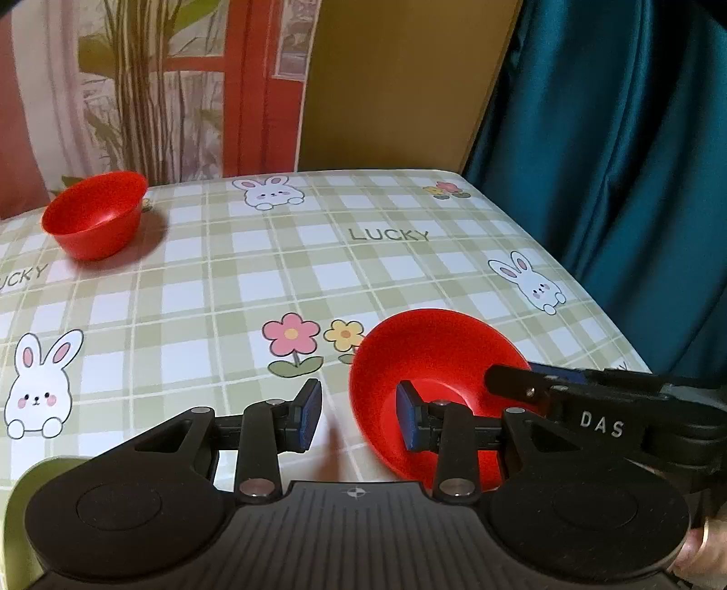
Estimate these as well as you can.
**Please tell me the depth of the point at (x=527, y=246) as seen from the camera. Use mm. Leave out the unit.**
427

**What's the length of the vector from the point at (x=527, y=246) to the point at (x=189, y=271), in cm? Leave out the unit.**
41.7

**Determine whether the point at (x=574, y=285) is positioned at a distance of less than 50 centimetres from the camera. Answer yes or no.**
yes

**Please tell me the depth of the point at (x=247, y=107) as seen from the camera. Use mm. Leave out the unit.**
379

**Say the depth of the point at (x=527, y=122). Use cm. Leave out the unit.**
45.0

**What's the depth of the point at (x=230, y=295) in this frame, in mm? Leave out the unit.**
266

